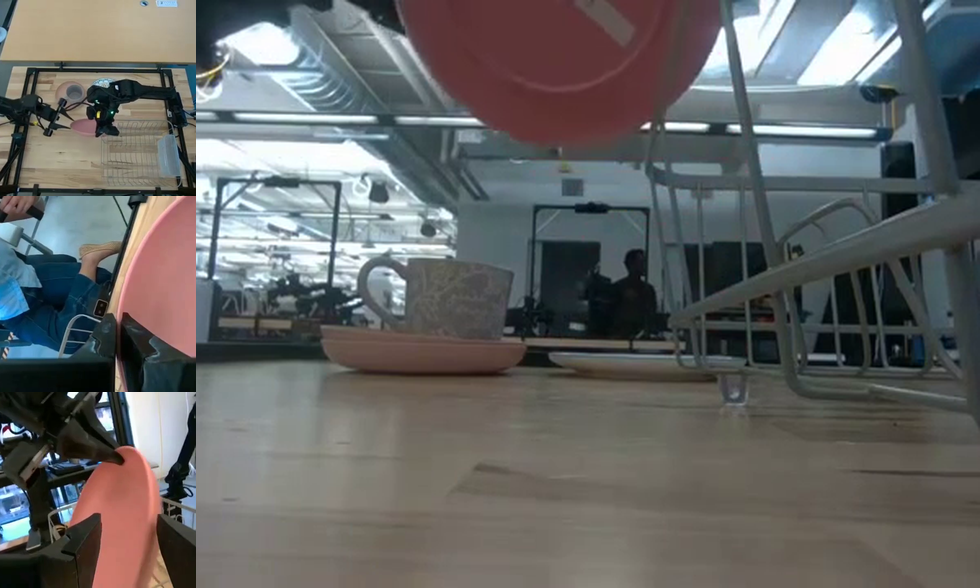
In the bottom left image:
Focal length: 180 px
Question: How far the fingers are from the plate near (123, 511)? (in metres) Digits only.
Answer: 0.100

